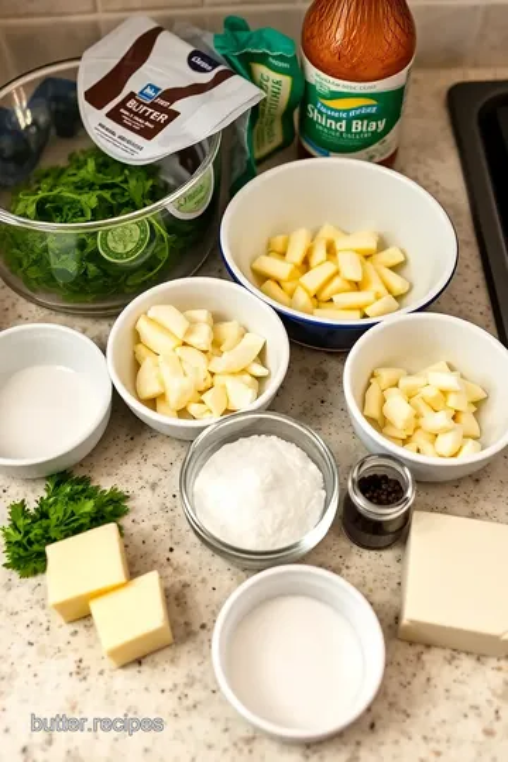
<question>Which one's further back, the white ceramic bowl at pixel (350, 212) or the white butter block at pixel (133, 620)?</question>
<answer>The white ceramic bowl</answer>
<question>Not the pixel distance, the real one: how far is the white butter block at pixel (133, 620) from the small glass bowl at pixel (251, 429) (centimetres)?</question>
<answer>14.7 cm</answer>
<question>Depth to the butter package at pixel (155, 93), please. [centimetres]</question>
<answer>88.7 cm</answer>
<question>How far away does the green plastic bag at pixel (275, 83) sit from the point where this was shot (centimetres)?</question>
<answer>89.7 cm</answer>
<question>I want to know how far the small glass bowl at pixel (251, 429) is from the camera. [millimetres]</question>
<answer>828 mm</answer>
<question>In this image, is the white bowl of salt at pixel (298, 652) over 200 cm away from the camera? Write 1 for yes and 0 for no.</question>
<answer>0</answer>
